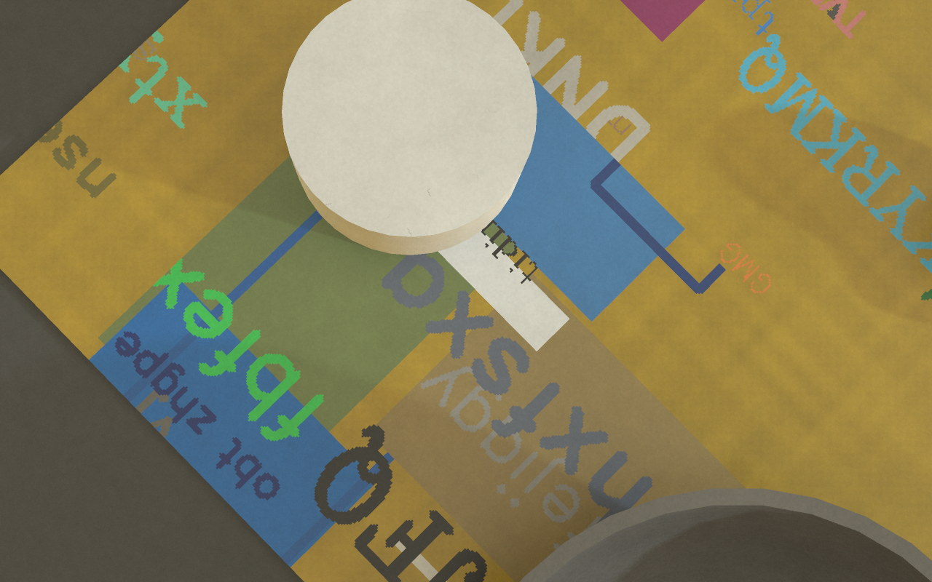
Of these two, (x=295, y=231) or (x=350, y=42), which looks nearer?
(x=350, y=42)

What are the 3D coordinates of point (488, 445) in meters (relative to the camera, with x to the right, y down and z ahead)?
(0.005, 0.032, 0.306)

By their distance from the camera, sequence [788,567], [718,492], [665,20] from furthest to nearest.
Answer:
[665,20] > [788,567] > [718,492]

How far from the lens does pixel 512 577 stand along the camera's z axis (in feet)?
0.997

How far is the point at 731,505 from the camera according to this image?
26.8 centimetres

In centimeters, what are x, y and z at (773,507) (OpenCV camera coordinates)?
(5.5, 3.9, 26.8)

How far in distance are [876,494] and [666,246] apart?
6.7 cm

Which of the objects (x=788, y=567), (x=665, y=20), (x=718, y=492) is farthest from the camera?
(x=665, y=20)

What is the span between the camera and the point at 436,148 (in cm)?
28.4

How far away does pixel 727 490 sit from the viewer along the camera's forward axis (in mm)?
268

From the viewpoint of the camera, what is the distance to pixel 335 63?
0.285 metres

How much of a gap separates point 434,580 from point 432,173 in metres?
0.083

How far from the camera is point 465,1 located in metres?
0.288

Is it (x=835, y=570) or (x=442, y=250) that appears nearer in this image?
(x=835, y=570)

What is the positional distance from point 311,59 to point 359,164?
22 mm

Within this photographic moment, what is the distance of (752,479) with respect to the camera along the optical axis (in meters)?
0.308

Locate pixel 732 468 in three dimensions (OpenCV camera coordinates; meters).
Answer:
(0.055, 0.036, 0.308)

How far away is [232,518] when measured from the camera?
304 mm

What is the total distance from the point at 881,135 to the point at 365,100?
0.367 ft

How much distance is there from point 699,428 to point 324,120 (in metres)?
0.100

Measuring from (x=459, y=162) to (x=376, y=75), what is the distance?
0.023 m

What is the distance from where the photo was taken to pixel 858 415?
0.310 m
